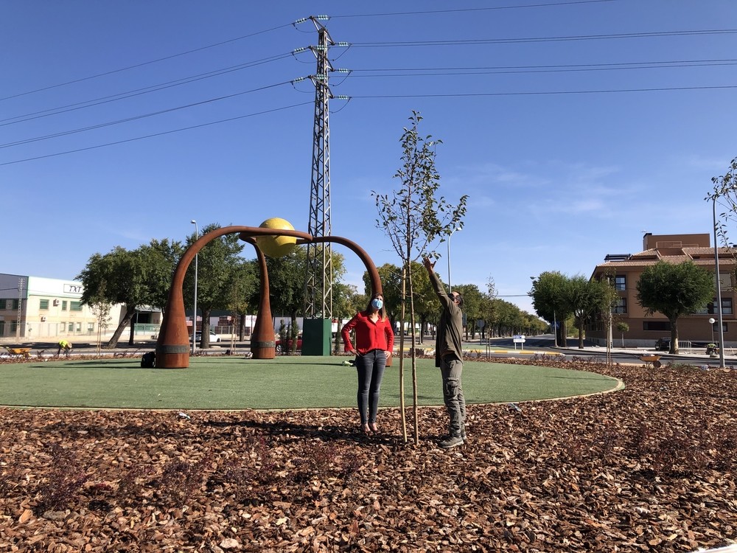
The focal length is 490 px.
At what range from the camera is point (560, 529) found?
3752mm

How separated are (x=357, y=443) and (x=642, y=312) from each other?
5991 cm

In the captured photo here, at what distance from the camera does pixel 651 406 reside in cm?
884

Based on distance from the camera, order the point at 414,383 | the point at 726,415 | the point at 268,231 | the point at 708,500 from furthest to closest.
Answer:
the point at 268,231 > the point at 726,415 > the point at 414,383 > the point at 708,500

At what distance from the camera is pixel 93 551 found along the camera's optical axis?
327 centimetres

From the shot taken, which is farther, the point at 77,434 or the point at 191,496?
the point at 77,434

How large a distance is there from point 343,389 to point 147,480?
613cm

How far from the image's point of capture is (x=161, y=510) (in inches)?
153

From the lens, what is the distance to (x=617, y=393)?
34.4 ft

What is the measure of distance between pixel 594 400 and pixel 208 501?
771cm

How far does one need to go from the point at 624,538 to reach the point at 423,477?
179cm

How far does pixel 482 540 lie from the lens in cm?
354

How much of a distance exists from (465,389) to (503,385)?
1.54 m

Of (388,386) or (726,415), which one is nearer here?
(726,415)

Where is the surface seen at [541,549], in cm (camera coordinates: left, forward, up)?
(-120, 342, -189)

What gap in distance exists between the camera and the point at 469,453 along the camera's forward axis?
18.4 feet

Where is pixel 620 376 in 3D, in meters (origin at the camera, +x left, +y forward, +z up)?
(-7.45, 14.63, -2.95)

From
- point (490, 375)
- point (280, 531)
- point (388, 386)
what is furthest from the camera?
point (490, 375)

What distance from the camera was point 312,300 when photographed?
23297 mm

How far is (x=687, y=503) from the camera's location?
4238mm

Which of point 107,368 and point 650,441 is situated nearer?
point 650,441

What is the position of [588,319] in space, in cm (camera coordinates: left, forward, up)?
(-2919, 6562, -572)

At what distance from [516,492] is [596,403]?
5.37 meters
